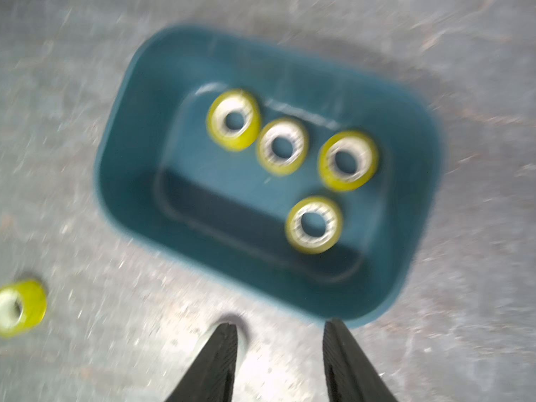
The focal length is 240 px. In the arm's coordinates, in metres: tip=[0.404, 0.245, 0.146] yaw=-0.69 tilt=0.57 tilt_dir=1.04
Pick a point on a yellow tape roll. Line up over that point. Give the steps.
Yellow tape roll: at (17, 307)
Spot straight below the gripper: (294, 285)
Gap right in the picture: about -0.302 m
Gap up in the picture: about -0.036 m
Picture right, in the arm's axes = (cos(yaw), sin(yaw)) = (cos(-0.69), sin(-0.69)) = (0.771, -0.637)
Picture up, in the arm's axes = (-sin(yaw), cos(yaw)) = (0.637, 0.771)
Move = gap right * picture right + gap up * picture up = -0.302 * (0.771, -0.637) + (-0.036) * (0.637, 0.771) = (-0.256, 0.165) m
Goal = tip + move = (0.404, 0.245) + (-0.256, 0.165) = (0.148, 0.410) m
Length of the move = sqrt((-0.256)^2 + 0.165^2) = 0.305 m
Lined up before the move (within 0.02 m)? 0.305 >= 0.02, so no
